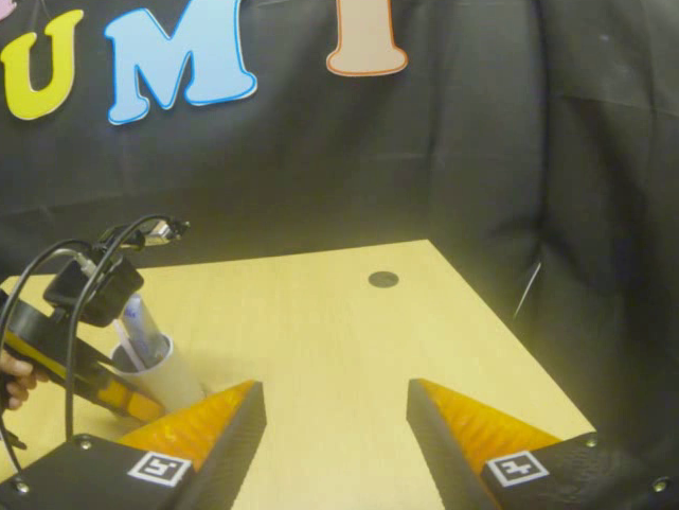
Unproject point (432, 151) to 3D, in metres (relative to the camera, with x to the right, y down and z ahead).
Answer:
(0.194, -0.243, 0.657)

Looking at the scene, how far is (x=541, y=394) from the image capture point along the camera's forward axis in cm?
32.0

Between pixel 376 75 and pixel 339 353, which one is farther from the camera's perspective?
pixel 376 75

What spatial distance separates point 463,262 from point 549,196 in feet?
0.88

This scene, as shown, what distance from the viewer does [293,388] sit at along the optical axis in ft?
1.24

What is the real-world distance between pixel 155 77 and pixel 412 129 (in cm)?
56.3

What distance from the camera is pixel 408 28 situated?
0.52 m

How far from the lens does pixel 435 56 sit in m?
0.56

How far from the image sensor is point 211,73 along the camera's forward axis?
0.55 meters

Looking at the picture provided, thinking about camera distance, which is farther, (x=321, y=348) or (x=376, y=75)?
(x=376, y=75)

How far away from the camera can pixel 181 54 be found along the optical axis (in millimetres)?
522

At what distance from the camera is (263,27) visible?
49.9cm

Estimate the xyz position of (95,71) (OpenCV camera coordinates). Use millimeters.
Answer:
(-576, -474, 526)

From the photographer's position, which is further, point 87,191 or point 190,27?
point 87,191

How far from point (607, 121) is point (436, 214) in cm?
43.0

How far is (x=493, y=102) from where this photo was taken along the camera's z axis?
58.2cm

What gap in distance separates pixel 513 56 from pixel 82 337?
103.8 cm

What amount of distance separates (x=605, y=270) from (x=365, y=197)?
0.52 meters

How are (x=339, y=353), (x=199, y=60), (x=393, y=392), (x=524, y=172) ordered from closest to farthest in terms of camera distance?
(x=393, y=392) → (x=339, y=353) → (x=199, y=60) → (x=524, y=172)

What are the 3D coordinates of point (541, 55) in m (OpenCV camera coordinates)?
(0.425, -0.468, 0.500)

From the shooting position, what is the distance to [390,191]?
69.4 cm

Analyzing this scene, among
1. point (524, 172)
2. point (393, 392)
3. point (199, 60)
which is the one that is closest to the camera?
point (393, 392)

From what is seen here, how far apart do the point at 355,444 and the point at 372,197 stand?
0.54m
